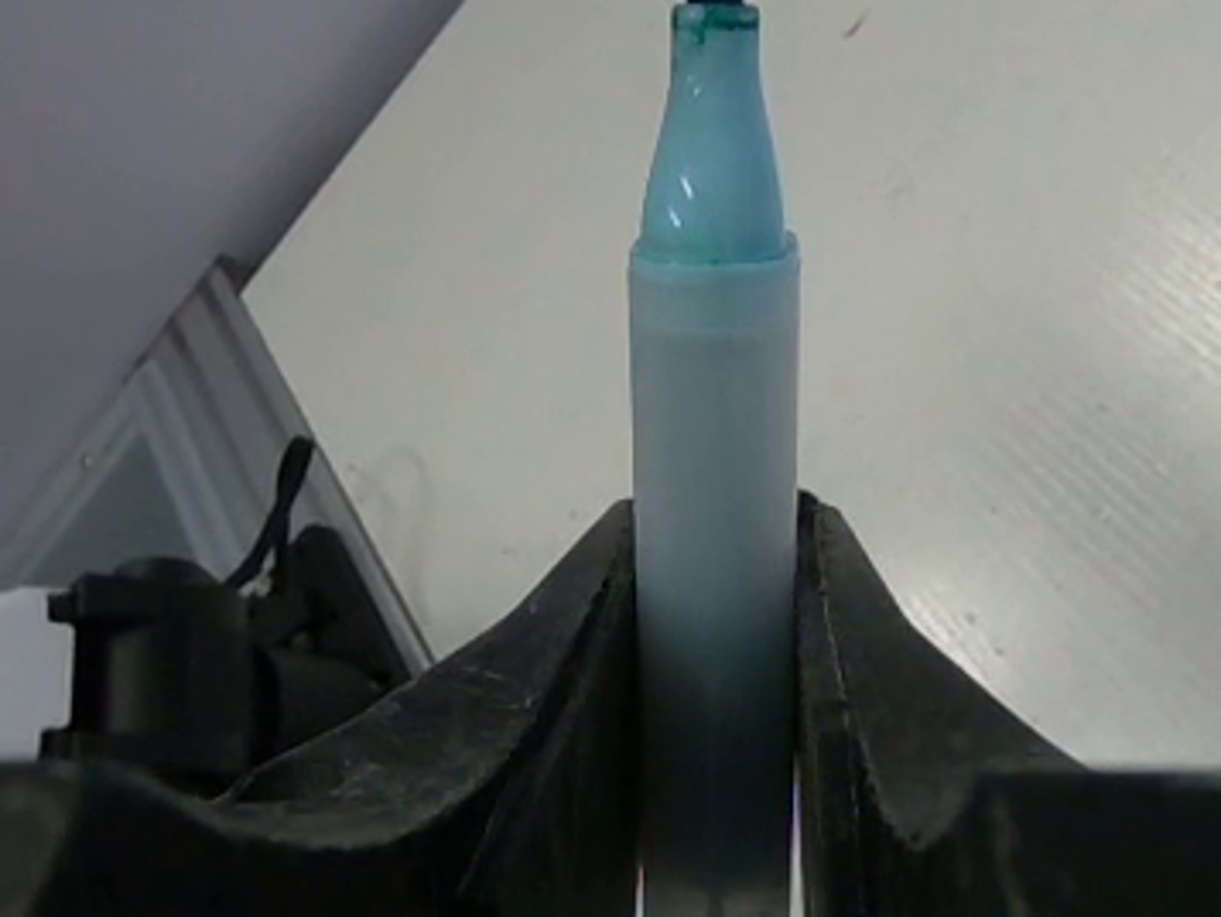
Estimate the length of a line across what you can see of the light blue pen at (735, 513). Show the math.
Physical span ≈ 1.3 cm
Edge pixels: (637, 513), (795, 513)
Span in the image = 795 - 637 = 158 px
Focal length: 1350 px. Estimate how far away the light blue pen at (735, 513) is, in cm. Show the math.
Depth = focal length · physical span / span in the image = 1350 · 1.3 / 158 = 11.1 cm
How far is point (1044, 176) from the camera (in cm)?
47.2
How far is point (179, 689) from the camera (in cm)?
45.7
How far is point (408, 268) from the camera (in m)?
0.650
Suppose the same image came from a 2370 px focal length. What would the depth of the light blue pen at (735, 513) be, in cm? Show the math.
Depth = focal length · physical span / span in the image = 2370 · 1.3 / 158 = 19.5 cm
